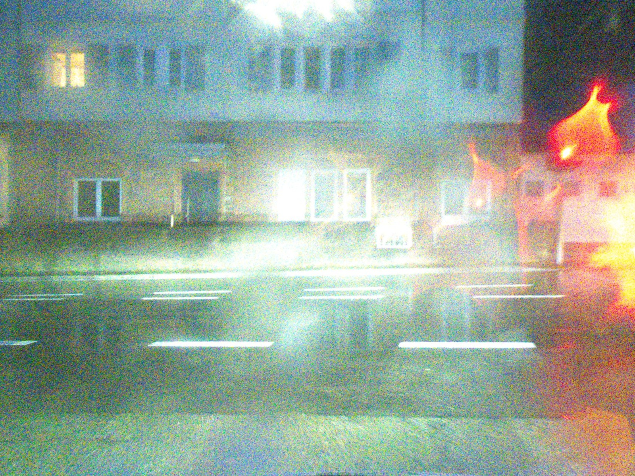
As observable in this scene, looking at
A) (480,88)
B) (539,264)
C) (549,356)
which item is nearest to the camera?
(549,356)

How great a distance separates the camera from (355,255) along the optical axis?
16734mm

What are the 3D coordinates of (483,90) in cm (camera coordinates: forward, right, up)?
(1920, 503, 426)

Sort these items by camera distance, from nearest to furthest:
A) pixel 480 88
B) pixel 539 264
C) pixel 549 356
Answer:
pixel 549 356, pixel 539 264, pixel 480 88

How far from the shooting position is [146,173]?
1991 centimetres

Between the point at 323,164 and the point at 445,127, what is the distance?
3852 mm

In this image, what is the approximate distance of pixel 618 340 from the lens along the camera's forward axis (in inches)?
263

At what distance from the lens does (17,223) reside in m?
20.3

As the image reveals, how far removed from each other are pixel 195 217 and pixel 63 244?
4195 mm

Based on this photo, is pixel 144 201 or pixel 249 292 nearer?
pixel 249 292

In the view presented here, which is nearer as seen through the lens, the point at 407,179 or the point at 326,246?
the point at 326,246

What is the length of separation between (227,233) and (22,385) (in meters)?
8.76

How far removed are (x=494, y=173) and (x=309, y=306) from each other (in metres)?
6.86

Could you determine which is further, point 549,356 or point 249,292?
point 249,292

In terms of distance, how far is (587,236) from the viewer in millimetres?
26003

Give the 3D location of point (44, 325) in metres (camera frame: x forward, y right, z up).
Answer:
(19.95, -8.41, -2.56)

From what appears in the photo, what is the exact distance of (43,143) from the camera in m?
20.0

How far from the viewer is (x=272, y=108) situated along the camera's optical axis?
19.3 m

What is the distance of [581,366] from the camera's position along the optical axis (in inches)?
244

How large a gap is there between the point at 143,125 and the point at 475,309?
11.6 metres

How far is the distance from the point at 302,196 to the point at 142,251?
5112 mm

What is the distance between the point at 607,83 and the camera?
2979 centimetres

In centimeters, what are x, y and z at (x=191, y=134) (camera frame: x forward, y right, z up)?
(1976, -385, 302)
